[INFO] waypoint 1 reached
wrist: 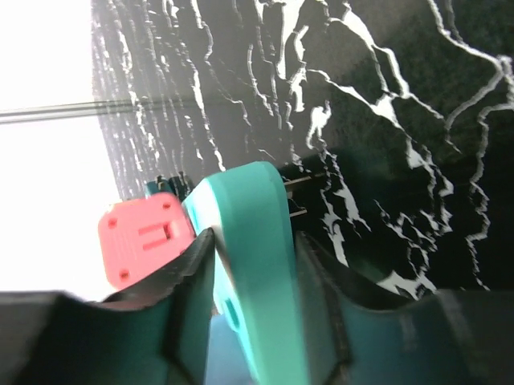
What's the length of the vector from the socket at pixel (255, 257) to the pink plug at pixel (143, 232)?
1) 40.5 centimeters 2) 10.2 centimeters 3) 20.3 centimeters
2) 10.2 centimeters

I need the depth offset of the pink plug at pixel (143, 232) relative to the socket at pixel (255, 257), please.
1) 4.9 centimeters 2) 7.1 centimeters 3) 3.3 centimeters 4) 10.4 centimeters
2) 7.1 centimeters

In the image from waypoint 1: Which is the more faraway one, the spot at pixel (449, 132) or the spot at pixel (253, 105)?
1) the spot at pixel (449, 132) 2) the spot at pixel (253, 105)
2) the spot at pixel (253, 105)

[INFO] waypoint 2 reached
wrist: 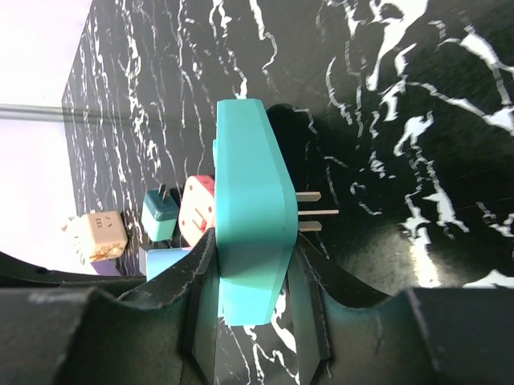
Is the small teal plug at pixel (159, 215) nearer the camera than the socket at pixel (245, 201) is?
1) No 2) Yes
1) No

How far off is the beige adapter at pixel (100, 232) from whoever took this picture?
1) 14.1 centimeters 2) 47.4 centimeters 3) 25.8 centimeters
2) 47.4 centimeters

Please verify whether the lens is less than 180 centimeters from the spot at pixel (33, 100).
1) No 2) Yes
2) Yes

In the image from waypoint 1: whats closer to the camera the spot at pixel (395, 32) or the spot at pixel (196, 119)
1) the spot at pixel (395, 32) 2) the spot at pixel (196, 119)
1) the spot at pixel (395, 32)

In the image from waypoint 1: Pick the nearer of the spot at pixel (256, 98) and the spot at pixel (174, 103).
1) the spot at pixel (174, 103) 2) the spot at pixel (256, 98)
2) the spot at pixel (256, 98)

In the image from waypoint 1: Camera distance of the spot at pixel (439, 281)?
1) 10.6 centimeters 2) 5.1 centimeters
1) 10.6 centimeters

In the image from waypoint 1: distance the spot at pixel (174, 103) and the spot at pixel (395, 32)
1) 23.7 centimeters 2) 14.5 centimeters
1) 23.7 centimeters

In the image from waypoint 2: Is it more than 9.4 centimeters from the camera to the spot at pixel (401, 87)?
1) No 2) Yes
2) Yes

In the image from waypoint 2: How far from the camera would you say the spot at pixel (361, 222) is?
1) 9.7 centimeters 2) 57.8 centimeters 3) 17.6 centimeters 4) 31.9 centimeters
3) 17.6 centimeters

